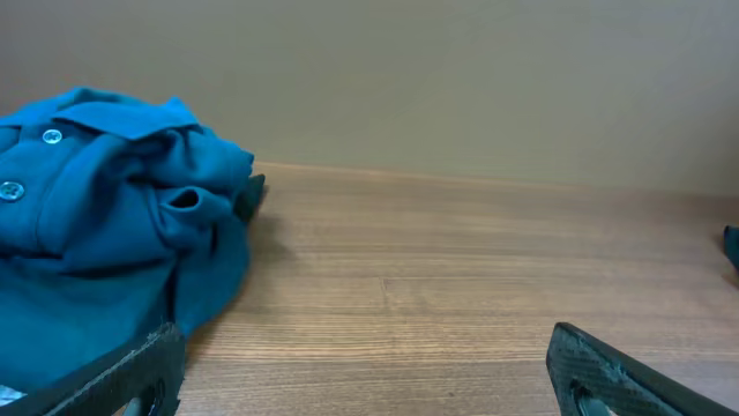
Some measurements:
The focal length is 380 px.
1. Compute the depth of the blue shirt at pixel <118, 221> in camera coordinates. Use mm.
approximately 245 millimeters
